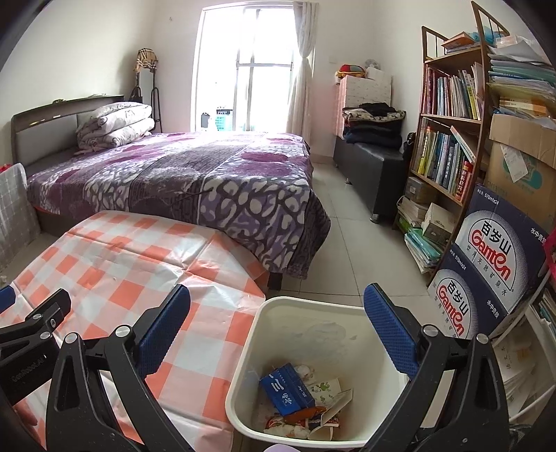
Question: Point <357, 223> vs point <141, 164>: is the first one farther from the camera? Return a boolean.
Answer: True

Question: Which object lies further away from the lens, point <312, 71> or point <266, 105>?
Answer: Point <266, 105>

Question: closest to cam between point <350, 183> and point <210, 338>?
Answer: Point <210, 338>

Question: Please estimate how far point <357, 223> lies from point <266, 105>. Answer in feet.
Answer: 6.3 ft

Question: How far is point <367, 188> from me, looking through this camera? Answer in feet.
Answer: 4.0 ft

Question: Say how far point <312, 71> is from point <141, 164>. Answer in feet.
Answer: 7.1 ft

Question: In the actual world, point <210, 338> is how far from point <350, 183>? Answer in feet.
Answer: 5.9 ft

